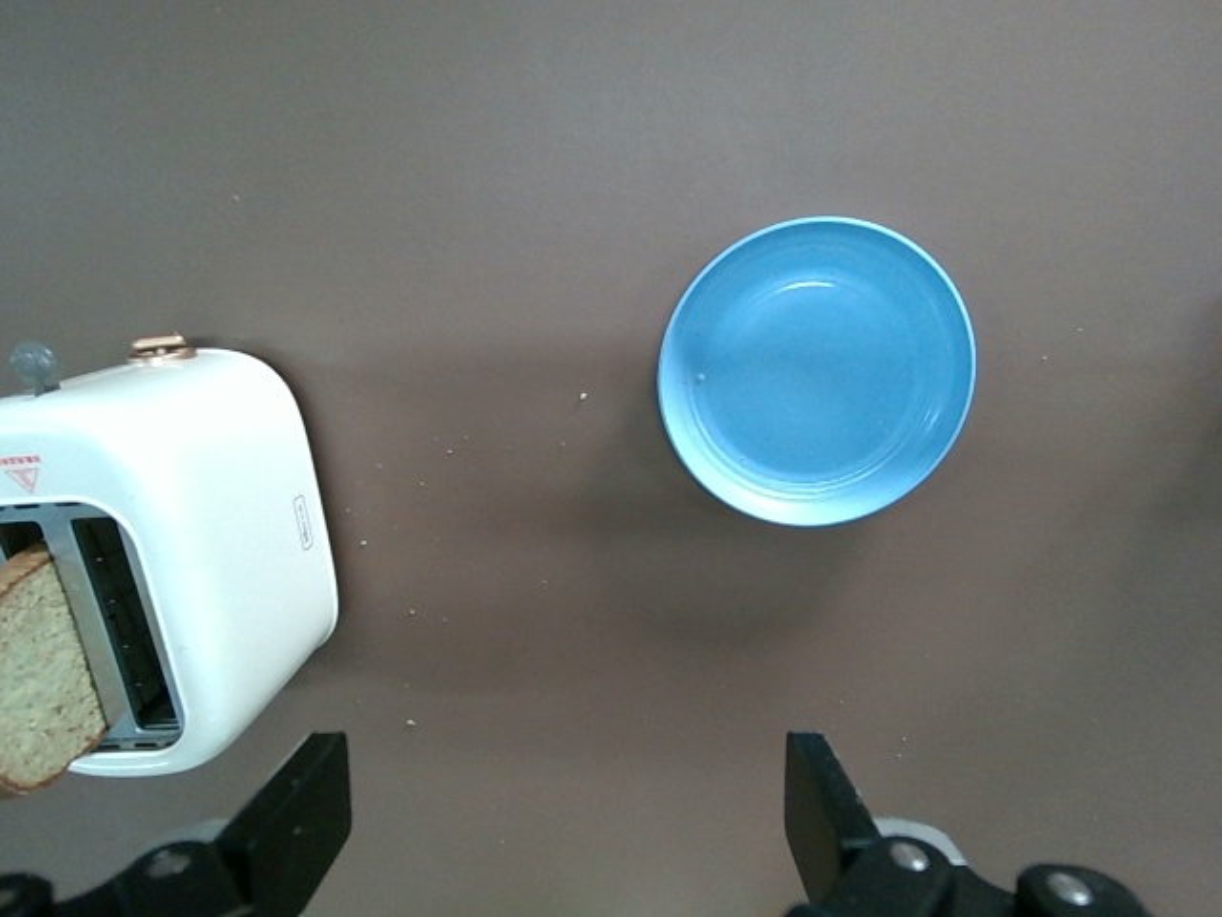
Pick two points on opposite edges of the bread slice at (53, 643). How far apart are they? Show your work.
Actual span ≈ 10.9 cm
Edge pixels: (53, 566), (53, 780)
Span in pixels = 780 - 566 = 214 px
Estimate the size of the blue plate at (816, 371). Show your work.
Actual span ≈ 19.7 cm
Edge pixels: (659, 371), (974, 371)
Span in pixels = 974 - 659 = 315 px
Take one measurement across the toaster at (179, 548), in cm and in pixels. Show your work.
Actual span ≈ 15.7 cm
Edge pixels: (64, 586), (320, 503)
Span in pixels = √((320 - 64)² + (586 - 503)²) = 269 px
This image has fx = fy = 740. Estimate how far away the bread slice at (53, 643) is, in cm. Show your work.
Depth = focal length × actual span / span in pixels = 740 × 10.9 / 214 = 37.7 cm
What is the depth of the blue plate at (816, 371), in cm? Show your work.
Depth = focal length × actual span / span in pixels = 740 × 19.7 / 315 = 46.3 cm
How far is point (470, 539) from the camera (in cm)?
54.2
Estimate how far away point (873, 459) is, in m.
0.49
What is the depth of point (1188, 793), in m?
0.57
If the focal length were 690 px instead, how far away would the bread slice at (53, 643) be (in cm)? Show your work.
Depth = focal length × actual span / span in pixels = 690 × 10.9 / 214 = 35.1 cm
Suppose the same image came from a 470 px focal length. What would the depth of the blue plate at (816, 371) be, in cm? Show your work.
Depth = focal length × actual span / span in pixels = 470 × 19.7 / 315 = 29.4 cm
